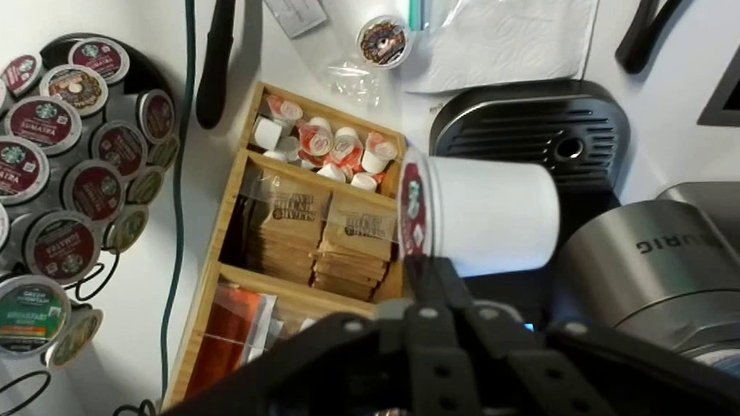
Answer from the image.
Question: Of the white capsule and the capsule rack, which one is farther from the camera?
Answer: capsule rack

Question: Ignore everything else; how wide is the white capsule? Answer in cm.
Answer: 5.5

